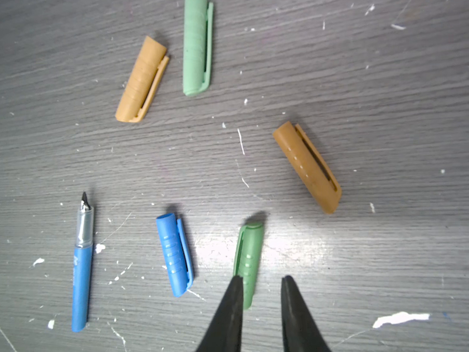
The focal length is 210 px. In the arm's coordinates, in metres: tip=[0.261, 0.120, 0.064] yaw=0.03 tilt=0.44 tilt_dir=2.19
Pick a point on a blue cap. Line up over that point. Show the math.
Blue cap: pixel (172, 239)
Spot straight below the gripper: (280, 233)
Offset right in the picture ≈ -0.077 m
Offset up in the picture ≈ -0.007 m
Picture right, in the arm's axes = (cos(yaw), sin(yaw)) = (cos(0.03), sin(0.03)) = (1.000, 0.030)
Picture up, in the arm's axes = (-sin(yaw), cos(yaw)) = (-0.030, 1.000)
Move = offset right × picture right + offset up × picture up = -0.077 × (1.000, 0.030) + (-0.007) × (-0.030, 1.000) = (-0.077, -0.009) m
New position = tip + move = (0.261, 0.120) + (-0.077, -0.009) = (0.184, 0.111) m
Distance to move = √((-0.077)² + (-0.009)²) = 0.078 m
Lined up before the move (within 0.02 m)? 0.078 ≥ 0.02, so no
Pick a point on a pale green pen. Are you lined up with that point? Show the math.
Pale green pen: pixel (198, 9)
Spot straight below the gripper: (280, 233)
Offset right in the picture ≈ -0.049 m
Offset up in the picture ≈ 0.136 m
Picture right, in the arm's axes = (cos(yaw), sin(yaw)) = (cos(0.03), sin(0.03)) = (1.000, 0.030)
Picture up, in the arm's axes = (-sin(yaw), cos(yaw)) = (-0.030, 1.000)
Move = offset right × picture right + offset up × picture up = -0.049 × (1.000, 0.030) + 0.136 × (-0.030, 1.000) = (-0.053, 0.135) m
New position = tip + move = (0.261, 0.120) + (-0.053, 0.135) = (0.208, 0.255) m
Distance to move = √((-0.053)² + 0.135²) = 0.145 m
Lined up (within 0.02 m)? 0.145 ≥ 0.02, so no
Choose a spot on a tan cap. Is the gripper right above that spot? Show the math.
Tan cap: pixel (151, 62)
Spot straight below the gripper: (280, 233)
Offset right in the picture ≈ -0.085 m
Offset up in the picture ≈ 0.109 m
Picture right, in the arm's axes = (cos(yaw), sin(yaw)) = (cos(0.03), sin(0.03)) = (1.000, 0.030)
Picture up, in the arm's axes = (-sin(yaw), cos(yaw)) = (-0.030, 1.000)
Move = offset right × picture right + offset up × picture up = -0.085 × (1.000, 0.030) + 0.109 × (-0.030, 1.000) = (-0.088, 0.106) m
New position = tip + move = (0.261, 0.120) + (-0.088, 0.106) = (0.173, 0.226) m
Distance to move = √((-0.088)² + 0.106²) = 0.138 m
Lined up (within 0.02 m)? 0.138 ≥ 0.02, so no
